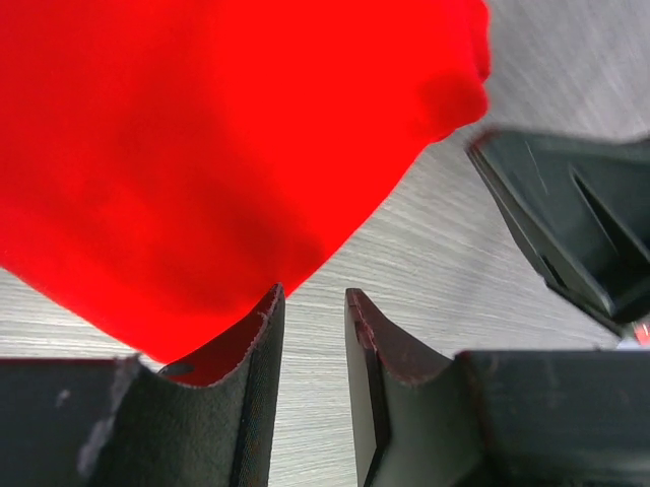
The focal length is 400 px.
Measured from the camera, the surface at column 288, row 54 is 0.150 metres away.
As the crow flies, the surface at column 598, row 202 to the surface at column 15, row 141 is 0.194 metres.
The range from the camera to the surface at column 15, row 141 is 0.117 metres.
From the lens, the surface at column 163, row 25 is about 0.131 metres away.
Measured from the camera, the surface at column 373, row 395 is 0.070 metres away.
From the look of it, the surface at column 598, row 202 is 0.144 metres from the camera.
In this image, the depth of the surface at column 151, row 193 is roughly 0.148 metres.
Measured point to point, the surface at column 163, row 25 and the surface at column 461, row 106 are 0.132 metres apart.
